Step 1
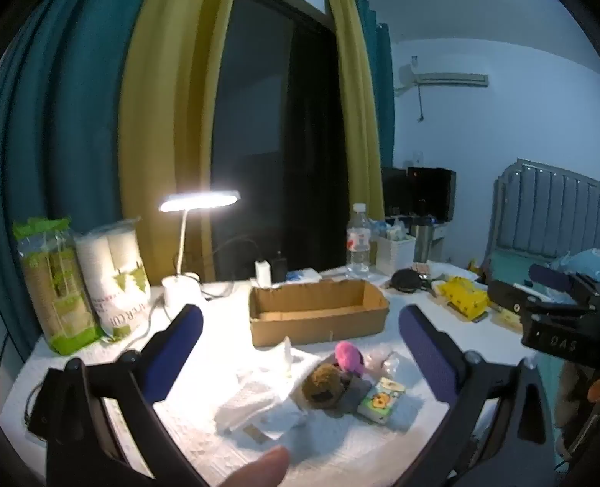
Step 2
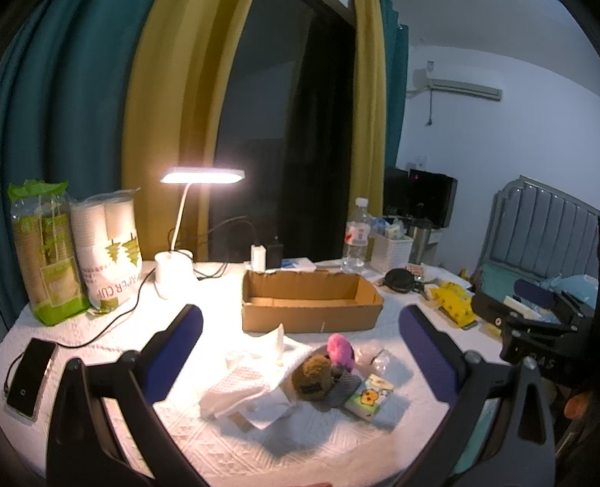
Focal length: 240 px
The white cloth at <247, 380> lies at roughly 0.8 ft from the camera.
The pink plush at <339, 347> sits 1.0 ft from the camera.
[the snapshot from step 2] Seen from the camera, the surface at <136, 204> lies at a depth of 1.7 ft.
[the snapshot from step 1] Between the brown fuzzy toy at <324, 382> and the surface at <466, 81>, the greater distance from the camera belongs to the surface at <466, 81>.
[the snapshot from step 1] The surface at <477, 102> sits 4.7 ft from the camera.
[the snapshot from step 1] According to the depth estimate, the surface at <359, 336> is 1.4 ft from the camera.
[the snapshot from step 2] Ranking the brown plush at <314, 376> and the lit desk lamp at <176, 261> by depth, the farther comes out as the lit desk lamp.
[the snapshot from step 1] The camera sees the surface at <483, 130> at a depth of 4.9 ft.
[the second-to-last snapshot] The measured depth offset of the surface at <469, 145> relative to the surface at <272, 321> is 4.1 ft.
